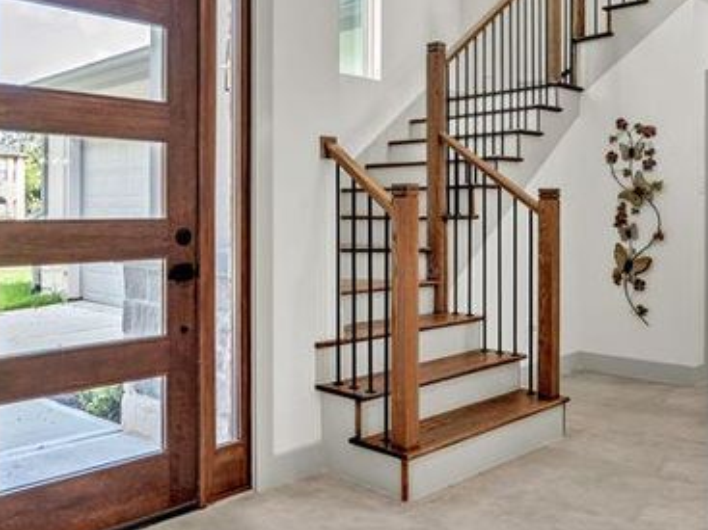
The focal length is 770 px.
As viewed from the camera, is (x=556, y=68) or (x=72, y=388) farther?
(x=556, y=68)

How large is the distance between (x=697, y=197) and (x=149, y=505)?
425 cm

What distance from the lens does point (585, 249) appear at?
6.06 meters

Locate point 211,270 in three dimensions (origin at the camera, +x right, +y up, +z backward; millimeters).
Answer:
(-602, -18, -3212)

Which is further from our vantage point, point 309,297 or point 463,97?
point 463,97

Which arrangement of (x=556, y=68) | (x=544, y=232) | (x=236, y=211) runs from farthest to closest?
(x=556, y=68), (x=544, y=232), (x=236, y=211)

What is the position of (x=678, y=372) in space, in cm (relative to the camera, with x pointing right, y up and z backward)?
(229, -75, -558)

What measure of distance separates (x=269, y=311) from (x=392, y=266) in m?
0.58

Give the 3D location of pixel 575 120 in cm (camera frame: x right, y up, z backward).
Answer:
(167, 110, -582)

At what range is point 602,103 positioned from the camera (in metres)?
5.91

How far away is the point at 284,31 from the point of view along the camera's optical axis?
133 inches

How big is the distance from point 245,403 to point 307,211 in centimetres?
91

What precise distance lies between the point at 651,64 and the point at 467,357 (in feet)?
9.08

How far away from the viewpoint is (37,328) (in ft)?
8.84

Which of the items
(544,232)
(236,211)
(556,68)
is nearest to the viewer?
(236,211)

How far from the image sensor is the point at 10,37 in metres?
2.58

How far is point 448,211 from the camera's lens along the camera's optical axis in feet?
15.5

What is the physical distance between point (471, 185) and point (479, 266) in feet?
4.08

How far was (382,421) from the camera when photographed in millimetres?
3554

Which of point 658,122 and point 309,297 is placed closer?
point 309,297

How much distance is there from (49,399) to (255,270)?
3.25ft

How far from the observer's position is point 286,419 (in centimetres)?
349

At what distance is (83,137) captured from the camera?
9.14 ft
